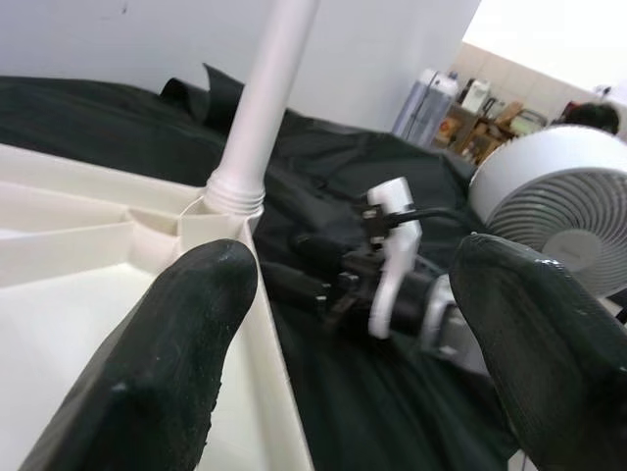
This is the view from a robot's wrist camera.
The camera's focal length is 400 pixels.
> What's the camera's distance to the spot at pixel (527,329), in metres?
It's about 0.069 m away.
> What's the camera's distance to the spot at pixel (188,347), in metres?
It's about 0.062 m away.
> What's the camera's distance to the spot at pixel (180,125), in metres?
It's about 0.513 m away.
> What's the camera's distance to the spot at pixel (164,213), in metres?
It's about 0.285 m away.
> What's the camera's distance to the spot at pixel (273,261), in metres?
It's about 0.361 m away.
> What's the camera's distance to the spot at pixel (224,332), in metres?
It's about 0.081 m away.
